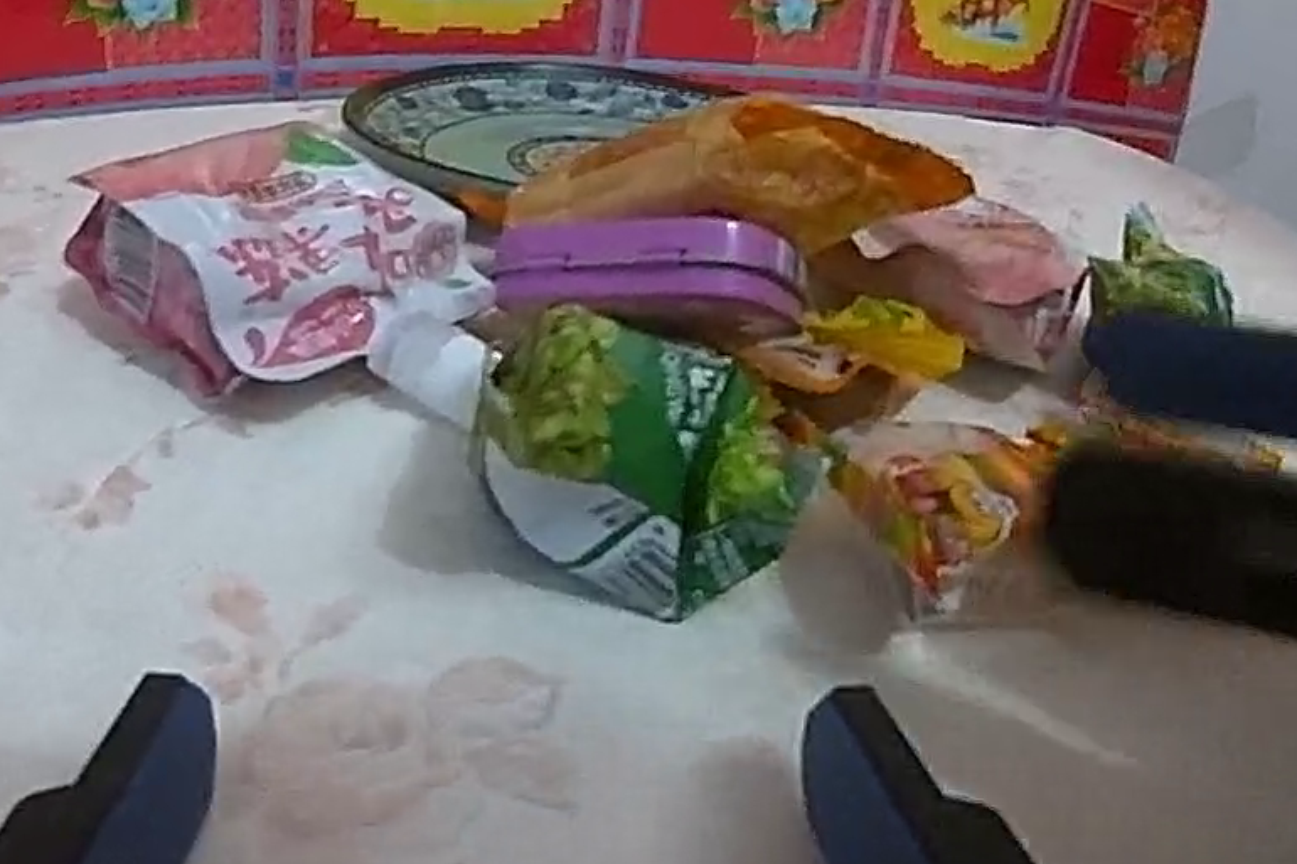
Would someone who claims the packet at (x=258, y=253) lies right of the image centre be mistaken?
yes
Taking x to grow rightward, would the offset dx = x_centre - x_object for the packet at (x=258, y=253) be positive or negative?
positive
